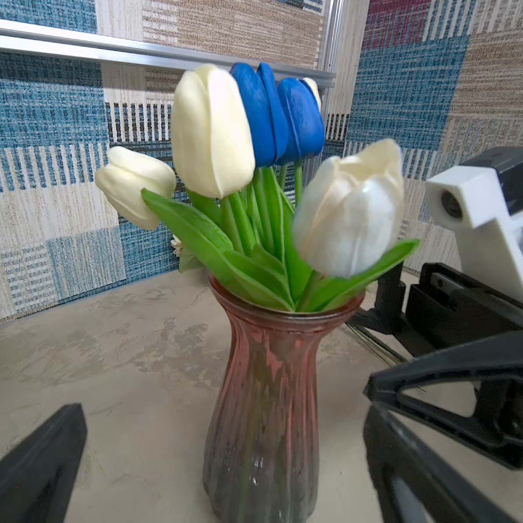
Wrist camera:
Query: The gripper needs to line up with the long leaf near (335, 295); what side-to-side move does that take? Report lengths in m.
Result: The lateral offset of the long leaf near (335, 295) from the gripper fingertips is 0.06 meters to the right.
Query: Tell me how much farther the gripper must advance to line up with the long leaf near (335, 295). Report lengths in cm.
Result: Ignoring sideways offset, the long leaf near (335, 295) is ahead of the fingertips along the gripper's axis by 6 centimeters.
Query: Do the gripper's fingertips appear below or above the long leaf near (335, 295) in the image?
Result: In the image, the gripper's fingertips are below the long leaf near (335, 295).
